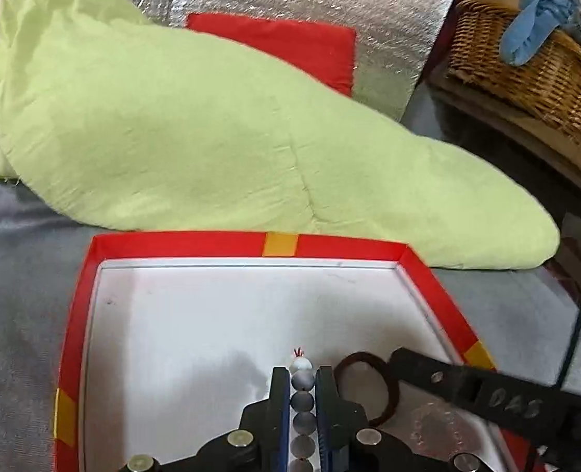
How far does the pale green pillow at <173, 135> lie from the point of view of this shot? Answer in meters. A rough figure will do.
Approx. 0.23 meters.
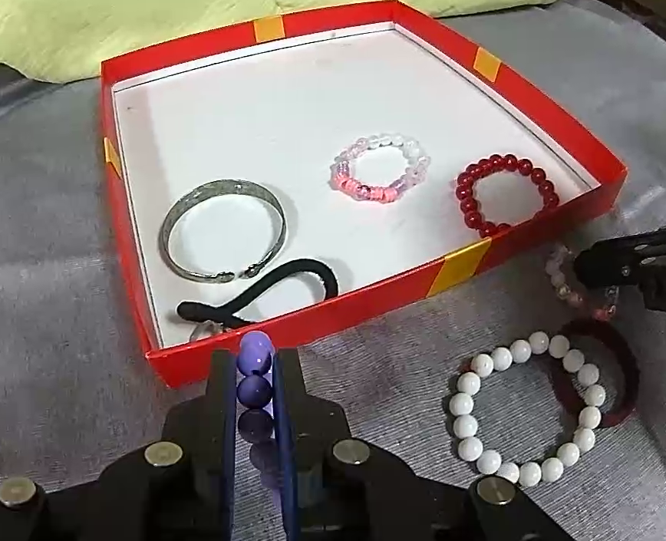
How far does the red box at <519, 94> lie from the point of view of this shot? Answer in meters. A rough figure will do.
Approx. 0.29 meters.
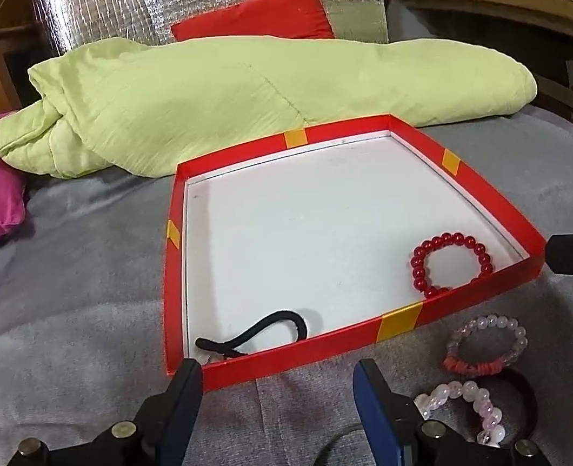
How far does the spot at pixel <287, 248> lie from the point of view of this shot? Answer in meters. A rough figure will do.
Approx. 0.26 meters.
